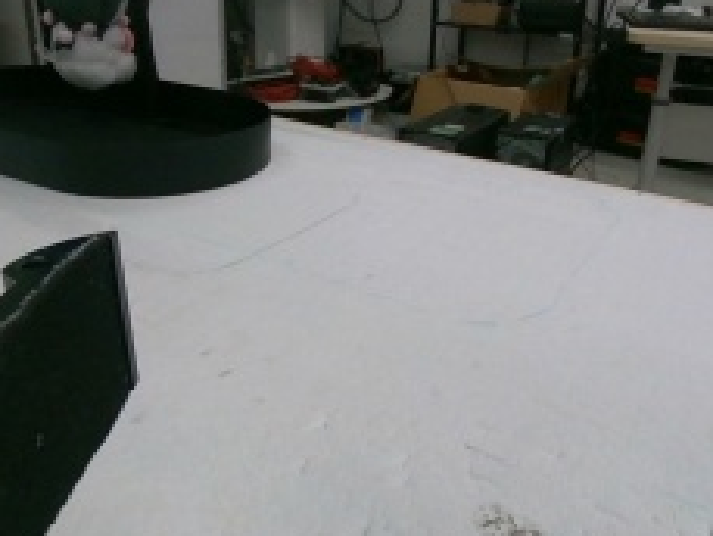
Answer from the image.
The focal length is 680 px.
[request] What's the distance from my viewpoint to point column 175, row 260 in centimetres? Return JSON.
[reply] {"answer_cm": 30.6}
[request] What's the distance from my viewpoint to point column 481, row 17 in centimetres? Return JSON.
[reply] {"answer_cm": 287.9}
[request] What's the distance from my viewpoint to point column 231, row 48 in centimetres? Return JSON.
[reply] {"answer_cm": 292.3}
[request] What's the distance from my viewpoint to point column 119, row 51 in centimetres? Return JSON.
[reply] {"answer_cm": 48.9}
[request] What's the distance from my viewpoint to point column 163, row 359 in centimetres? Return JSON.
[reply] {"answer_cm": 23.5}
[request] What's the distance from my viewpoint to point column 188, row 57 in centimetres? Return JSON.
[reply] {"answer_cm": 256.3}
